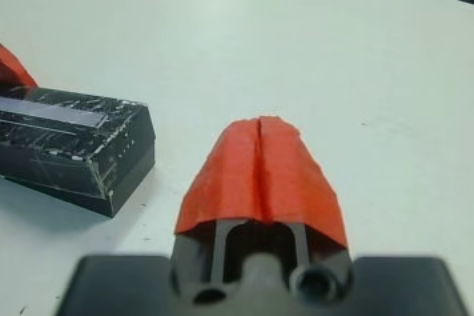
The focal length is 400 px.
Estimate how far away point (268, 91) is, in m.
0.333
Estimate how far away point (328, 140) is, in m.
0.296
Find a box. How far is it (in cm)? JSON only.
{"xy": [80, 148], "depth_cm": 19.5}
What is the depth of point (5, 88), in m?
0.239
